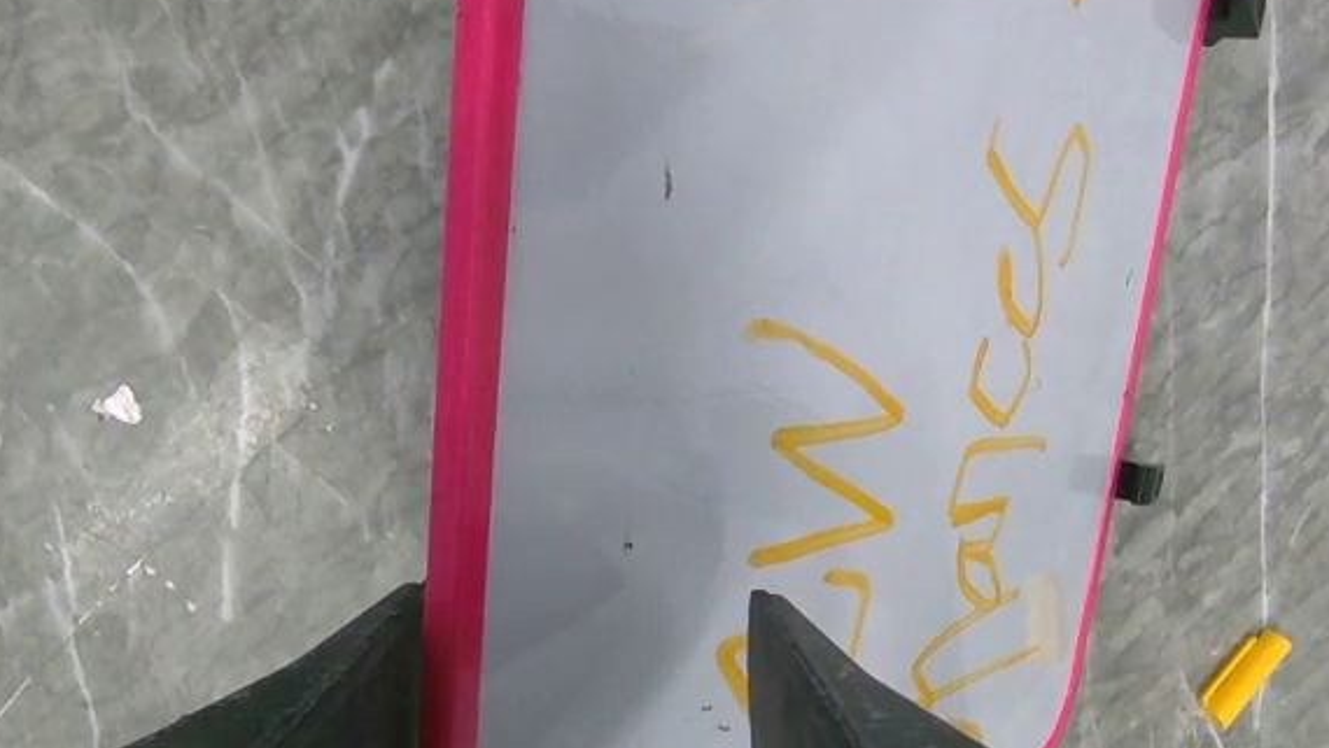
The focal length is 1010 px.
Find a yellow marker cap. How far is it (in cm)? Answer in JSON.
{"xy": [1260, 655], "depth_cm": 38.6}
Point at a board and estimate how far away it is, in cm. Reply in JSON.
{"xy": [814, 161], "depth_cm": 16.7}
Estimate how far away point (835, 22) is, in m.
0.163
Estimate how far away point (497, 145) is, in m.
0.117
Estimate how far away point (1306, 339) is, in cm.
36.7
